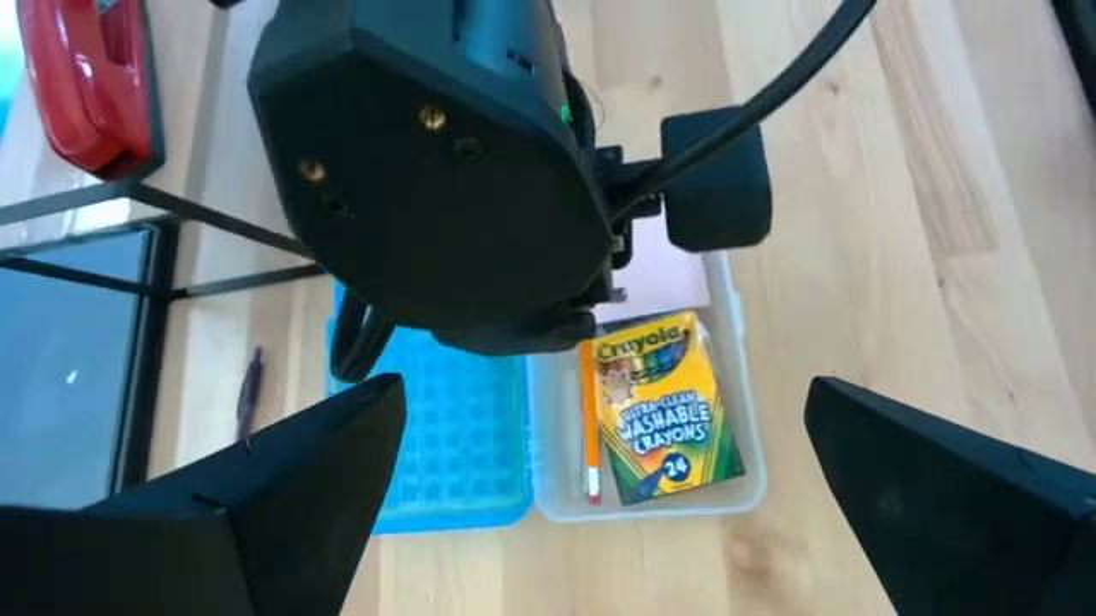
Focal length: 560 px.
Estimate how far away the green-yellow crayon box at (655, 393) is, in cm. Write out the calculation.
True size ≈ 9.7 cm
Endpoints: (636, 325), (683, 489)
Apparent size = √((683 - 636)² + (489 - 325)²) = 171 px
Distance = focal length × true size / apparent size = 560 × 9.7 / 171 = 31.8 cm
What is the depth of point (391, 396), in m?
0.102
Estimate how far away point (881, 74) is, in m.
0.361
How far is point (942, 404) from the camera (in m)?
0.304
